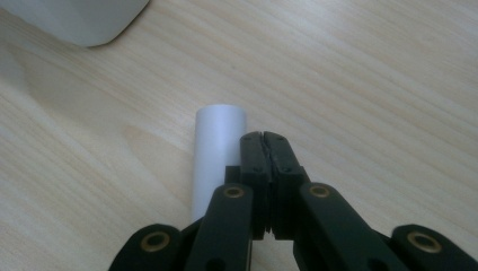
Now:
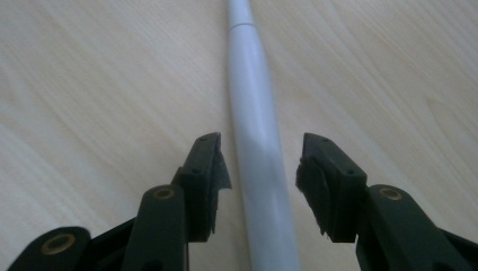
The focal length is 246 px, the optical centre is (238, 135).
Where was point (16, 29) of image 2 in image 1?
out of view
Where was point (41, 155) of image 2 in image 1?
out of view
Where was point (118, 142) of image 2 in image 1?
out of view
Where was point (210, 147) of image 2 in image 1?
on the gripper
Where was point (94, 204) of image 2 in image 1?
out of view
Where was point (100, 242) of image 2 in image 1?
on the gripper
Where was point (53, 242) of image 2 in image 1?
on the gripper
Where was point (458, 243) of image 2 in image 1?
on the gripper
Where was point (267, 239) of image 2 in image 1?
out of view
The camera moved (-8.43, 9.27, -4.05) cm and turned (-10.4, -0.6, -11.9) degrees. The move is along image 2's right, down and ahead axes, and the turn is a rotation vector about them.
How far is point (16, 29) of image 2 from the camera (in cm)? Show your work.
Match in image 1: out of view, so can't triangulate
Depth ≈ 14.2 cm
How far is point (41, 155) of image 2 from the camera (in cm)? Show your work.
Match in image 1: out of view, so can't triangulate
Depth ≈ 13.8 cm
